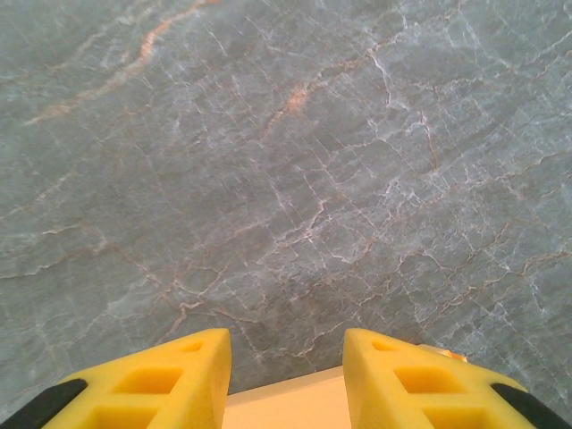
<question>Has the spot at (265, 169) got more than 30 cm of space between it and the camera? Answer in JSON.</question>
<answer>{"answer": false}</answer>
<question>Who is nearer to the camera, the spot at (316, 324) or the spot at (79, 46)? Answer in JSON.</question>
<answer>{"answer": "spot at (316, 324)"}</answer>
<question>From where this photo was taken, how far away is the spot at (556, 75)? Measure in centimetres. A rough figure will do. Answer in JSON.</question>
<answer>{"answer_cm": 23}</answer>
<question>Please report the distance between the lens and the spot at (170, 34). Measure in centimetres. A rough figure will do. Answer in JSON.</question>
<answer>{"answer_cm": 25}</answer>
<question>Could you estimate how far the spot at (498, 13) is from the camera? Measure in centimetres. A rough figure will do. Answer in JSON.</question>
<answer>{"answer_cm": 24}</answer>
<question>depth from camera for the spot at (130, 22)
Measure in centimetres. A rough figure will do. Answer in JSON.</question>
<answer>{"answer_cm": 25}</answer>
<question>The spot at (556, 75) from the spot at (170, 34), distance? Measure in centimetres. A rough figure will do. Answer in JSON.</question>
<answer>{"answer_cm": 27}</answer>
